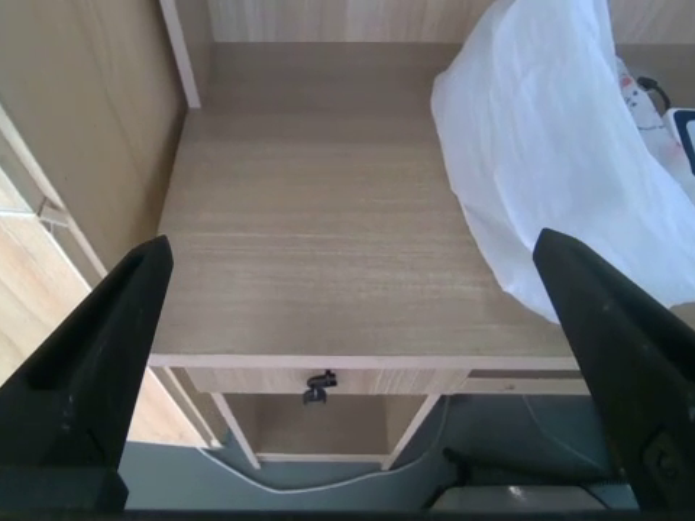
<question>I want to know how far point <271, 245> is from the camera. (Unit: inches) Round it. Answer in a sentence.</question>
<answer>The z-distance from the camera to point <271, 245> is 19 inches.</answer>
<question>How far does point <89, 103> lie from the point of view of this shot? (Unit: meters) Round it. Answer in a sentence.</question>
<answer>The depth of point <89, 103> is 0.39 meters.</answer>
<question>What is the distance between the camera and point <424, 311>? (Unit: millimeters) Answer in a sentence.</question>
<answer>The range from the camera to point <424, 311> is 442 millimeters.</answer>
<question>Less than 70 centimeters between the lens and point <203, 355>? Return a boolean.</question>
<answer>true</answer>
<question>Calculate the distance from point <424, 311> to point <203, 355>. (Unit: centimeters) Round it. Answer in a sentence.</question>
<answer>The direct distance between point <424, 311> and point <203, 355> works out to 20 centimeters.</answer>
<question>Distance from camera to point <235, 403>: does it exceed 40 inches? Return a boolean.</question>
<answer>false</answer>
